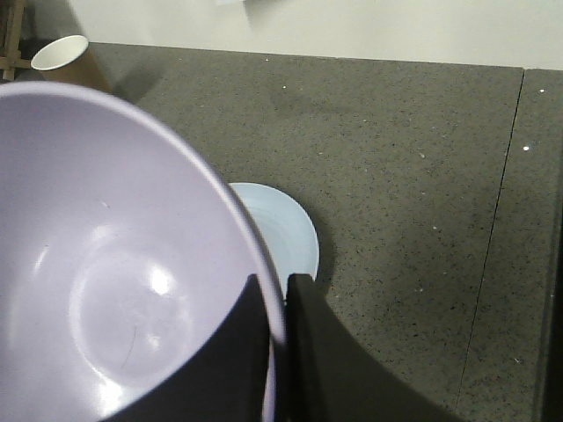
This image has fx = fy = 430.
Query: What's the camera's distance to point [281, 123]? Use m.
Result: 0.651 metres
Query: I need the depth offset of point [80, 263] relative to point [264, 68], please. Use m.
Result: -0.596 metres
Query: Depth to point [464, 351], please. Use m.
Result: 0.393 metres
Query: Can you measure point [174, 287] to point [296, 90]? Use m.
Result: 0.579 metres
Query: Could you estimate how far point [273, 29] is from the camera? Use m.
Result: 0.745 metres
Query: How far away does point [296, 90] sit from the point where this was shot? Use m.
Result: 0.695 metres
